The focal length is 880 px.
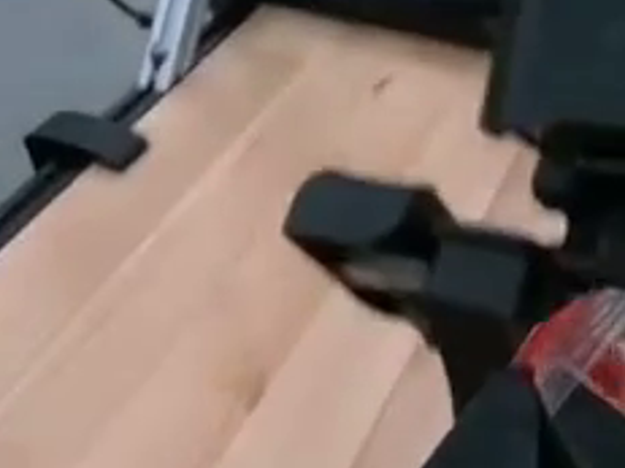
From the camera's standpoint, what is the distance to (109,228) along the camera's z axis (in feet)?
1.381

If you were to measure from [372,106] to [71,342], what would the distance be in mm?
199

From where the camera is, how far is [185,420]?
1.111ft

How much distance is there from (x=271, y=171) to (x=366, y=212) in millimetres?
253

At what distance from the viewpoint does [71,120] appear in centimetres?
46.7

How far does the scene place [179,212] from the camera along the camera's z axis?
425 millimetres

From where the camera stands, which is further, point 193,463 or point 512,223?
point 512,223

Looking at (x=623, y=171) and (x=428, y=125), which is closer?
(x=623, y=171)

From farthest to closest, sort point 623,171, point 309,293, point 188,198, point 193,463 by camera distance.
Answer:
point 188,198, point 309,293, point 193,463, point 623,171

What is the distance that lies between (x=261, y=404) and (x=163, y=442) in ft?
0.122

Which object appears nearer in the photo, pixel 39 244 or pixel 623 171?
pixel 623 171

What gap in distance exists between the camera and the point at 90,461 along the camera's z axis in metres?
0.330

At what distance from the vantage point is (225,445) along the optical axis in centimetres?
32.9

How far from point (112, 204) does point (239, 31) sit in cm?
16.1

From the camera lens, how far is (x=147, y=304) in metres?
0.383

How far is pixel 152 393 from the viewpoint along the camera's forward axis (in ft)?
1.144

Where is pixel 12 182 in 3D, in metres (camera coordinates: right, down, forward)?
(-0.151, -0.026, 0.482)

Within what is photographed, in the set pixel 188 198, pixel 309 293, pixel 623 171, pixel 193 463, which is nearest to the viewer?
pixel 623 171

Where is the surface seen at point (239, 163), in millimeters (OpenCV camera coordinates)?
(-34, -35, 448)

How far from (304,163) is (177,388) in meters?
0.142

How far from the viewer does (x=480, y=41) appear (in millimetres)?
511

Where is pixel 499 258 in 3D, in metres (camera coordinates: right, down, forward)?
(0.038, 0.005, 0.173)

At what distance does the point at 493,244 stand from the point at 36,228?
0.966ft
